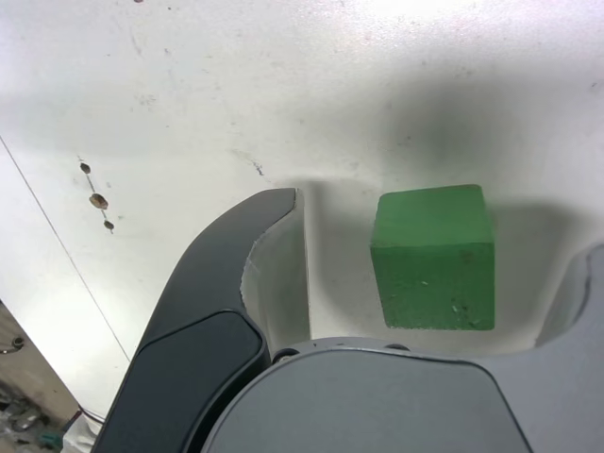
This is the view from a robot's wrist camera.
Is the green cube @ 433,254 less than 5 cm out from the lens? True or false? false
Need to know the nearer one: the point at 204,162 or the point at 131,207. the point at 204,162
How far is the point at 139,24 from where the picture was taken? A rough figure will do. roughly 15 cm
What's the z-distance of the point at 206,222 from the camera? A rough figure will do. roughly 20 cm
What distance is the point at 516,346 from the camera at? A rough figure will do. roughly 18 cm
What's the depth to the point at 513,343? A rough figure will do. roughly 18 cm
